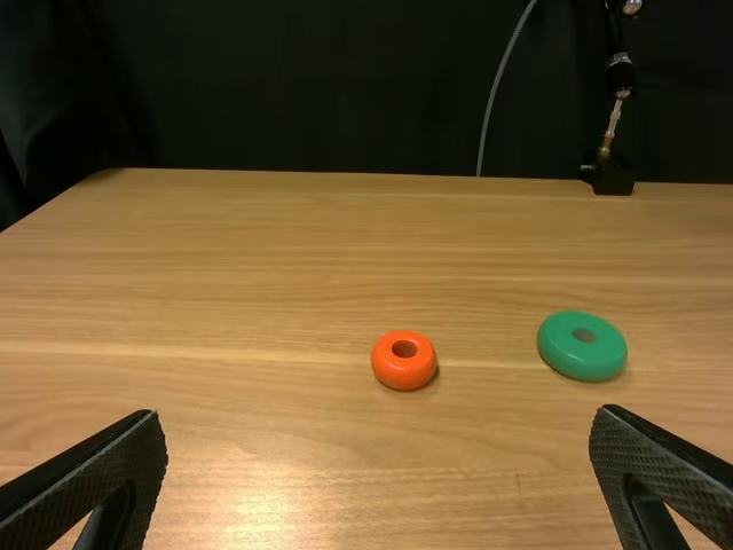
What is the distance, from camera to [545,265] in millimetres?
420

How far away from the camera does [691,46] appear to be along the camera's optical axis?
60.9cm

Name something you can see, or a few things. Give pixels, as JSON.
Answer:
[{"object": "orange ring", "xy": [403, 361]}]

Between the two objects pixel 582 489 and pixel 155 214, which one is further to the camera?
pixel 155 214

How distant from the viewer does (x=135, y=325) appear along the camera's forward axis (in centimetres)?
34.0

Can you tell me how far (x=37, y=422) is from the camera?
26.5cm

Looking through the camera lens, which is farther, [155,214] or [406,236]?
[155,214]

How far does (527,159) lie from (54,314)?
620mm

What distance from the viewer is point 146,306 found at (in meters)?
0.361

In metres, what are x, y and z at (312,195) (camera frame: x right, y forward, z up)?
(-0.071, 0.547, 0.094)

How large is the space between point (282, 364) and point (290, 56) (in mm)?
482

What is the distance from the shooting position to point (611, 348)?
29.5 centimetres

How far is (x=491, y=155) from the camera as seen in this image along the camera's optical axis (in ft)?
2.218

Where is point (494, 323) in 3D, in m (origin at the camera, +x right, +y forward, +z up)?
(0.096, 0.347, -0.040)

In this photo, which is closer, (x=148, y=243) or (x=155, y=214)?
(x=148, y=243)

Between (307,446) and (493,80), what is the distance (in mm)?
561

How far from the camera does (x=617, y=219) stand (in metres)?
0.504
